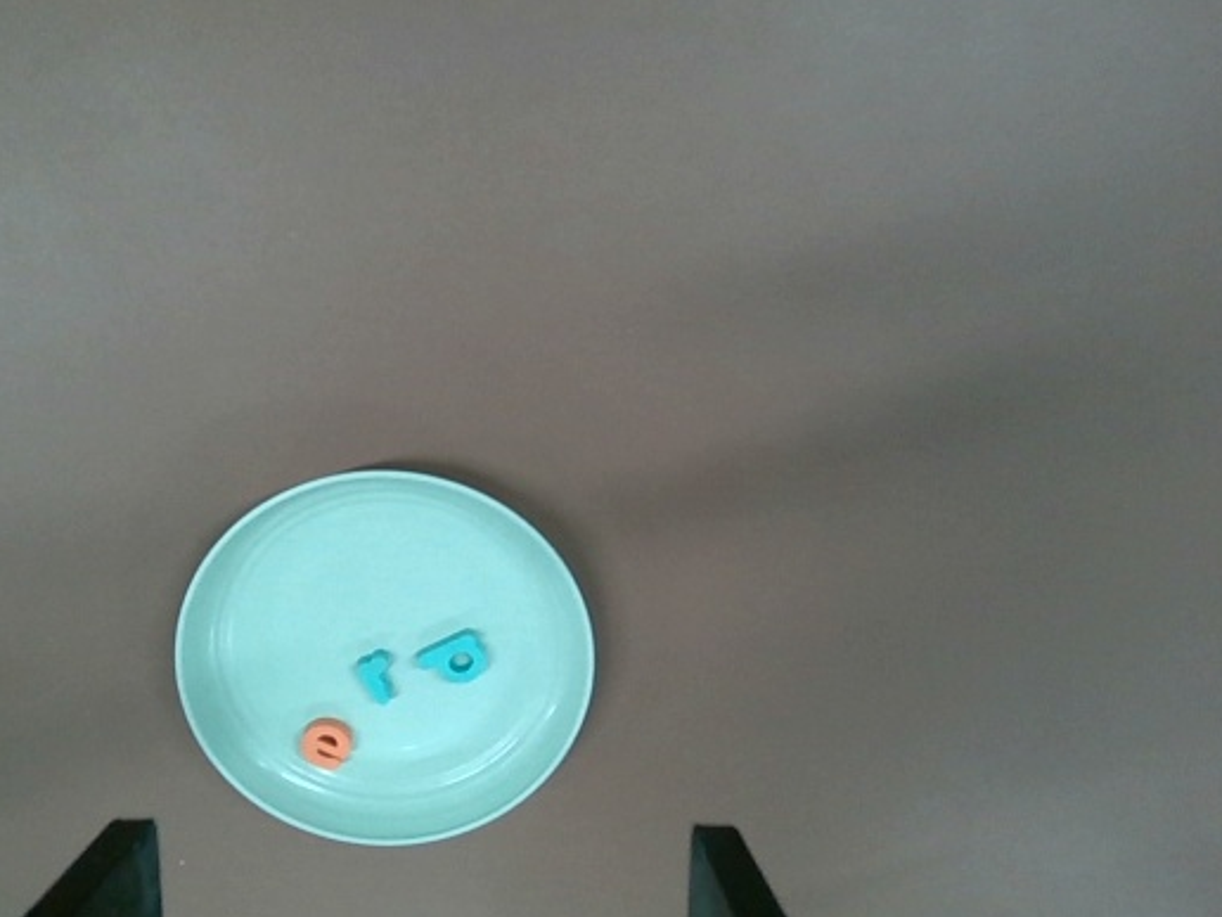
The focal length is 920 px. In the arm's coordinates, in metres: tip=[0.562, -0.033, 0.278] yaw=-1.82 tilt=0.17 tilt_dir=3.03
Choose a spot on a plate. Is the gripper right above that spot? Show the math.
Plate: pixel (384, 633)
Spot straight below the gripper: (449, 482)
Offset right in the image ~ -0.034 m
Offset up in the image ~ -0.080 m
Image right, in the arm's axes = (cos(yaw), sin(yaw)) = (cos(-1.82), sin(-1.82)) = (-0.247, -0.969)
Image up, in the arm's axes = (-sin(yaw), cos(yaw)) = (0.969, -0.247)
Move = offset right * image right + offset up * image up = -0.034 * (-0.247, -0.969) + (-0.080) * (0.969, -0.247) = (-0.069, 0.053) m
Target = tip + move = (0.562, -0.033) + (-0.069, 0.053) = (0.493, 0.020) m
Length of the move = sqrt((-0.069)**2 + 0.053**2) = 0.087 m
Lined up (within 0.02 m)? 0.087 >= 0.02, so no
